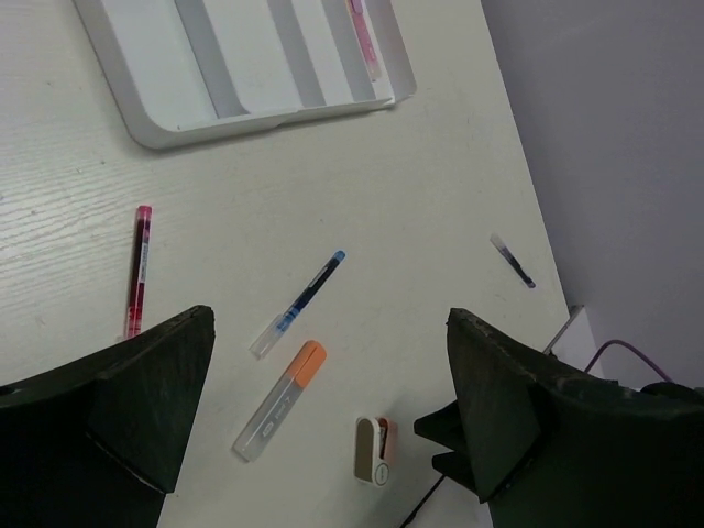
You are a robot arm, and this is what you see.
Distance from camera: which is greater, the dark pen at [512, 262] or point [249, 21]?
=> Of the dark pen at [512, 262] and point [249, 21], the one sitting further away is the dark pen at [512, 262].
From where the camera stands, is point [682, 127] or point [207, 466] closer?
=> Between point [682, 127] and point [207, 466], the one closer to the camera is point [207, 466].
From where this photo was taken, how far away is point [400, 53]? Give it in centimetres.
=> Point [400, 53] lies at roughly 52.2 cm from the camera.
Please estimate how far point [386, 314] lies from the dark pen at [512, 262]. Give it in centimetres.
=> Straight-line distance, point [386, 314] to the dark pen at [512, 262]: 31.3 cm.
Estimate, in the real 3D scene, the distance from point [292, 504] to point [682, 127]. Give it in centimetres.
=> Measured point to point, point [292, 504] and point [682, 127] are 78.1 cm apart.
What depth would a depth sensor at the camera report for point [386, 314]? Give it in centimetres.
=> The distance from the camera to point [386, 314] is 49.4 cm.
